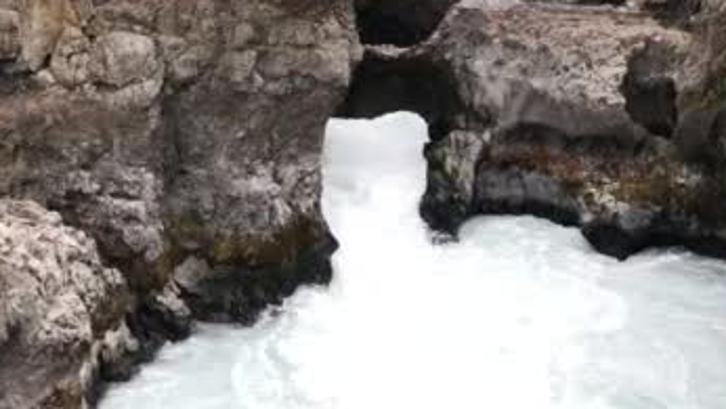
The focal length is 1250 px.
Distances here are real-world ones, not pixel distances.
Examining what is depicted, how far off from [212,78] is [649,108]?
920 cm

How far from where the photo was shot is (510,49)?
85.2 feet

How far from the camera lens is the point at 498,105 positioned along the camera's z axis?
26040 mm

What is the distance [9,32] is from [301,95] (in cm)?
518

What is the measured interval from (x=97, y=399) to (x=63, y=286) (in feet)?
7.44

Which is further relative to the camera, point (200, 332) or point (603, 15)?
point (603, 15)

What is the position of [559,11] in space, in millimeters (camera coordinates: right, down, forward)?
(4347, -4275, 27595)

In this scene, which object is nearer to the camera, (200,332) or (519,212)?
(200,332)

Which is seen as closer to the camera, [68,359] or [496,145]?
[68,359]

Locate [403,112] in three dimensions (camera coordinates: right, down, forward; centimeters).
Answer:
(92, -206, 2787)

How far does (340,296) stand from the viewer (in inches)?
896

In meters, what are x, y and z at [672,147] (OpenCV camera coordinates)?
(6.26, -1.15, 25.04)

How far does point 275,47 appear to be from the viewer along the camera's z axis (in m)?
22.6

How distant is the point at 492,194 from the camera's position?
26001mm

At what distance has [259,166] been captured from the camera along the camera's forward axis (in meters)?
22.9

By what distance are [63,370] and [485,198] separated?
11288mm

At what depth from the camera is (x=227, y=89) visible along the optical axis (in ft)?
73.7

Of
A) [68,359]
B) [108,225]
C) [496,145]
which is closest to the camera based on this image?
[68,359]

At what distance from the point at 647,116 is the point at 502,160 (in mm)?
3118

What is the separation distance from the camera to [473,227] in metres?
25.5

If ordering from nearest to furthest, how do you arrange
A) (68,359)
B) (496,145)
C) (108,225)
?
(68,359) < (108,225) < (496,145)

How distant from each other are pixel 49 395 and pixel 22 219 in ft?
9.87

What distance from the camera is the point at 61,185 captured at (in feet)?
67.8
